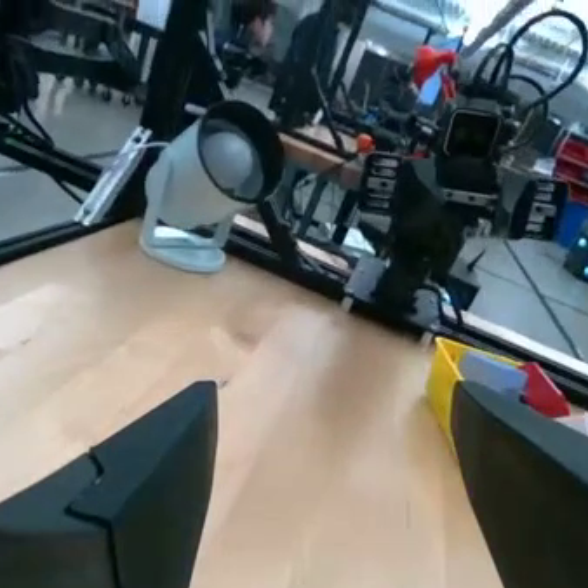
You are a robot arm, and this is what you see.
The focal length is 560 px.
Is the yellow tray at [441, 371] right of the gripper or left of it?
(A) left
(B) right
B
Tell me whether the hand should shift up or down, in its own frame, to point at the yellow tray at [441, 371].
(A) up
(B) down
B
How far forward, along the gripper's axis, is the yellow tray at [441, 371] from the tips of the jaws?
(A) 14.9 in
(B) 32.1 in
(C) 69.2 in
A
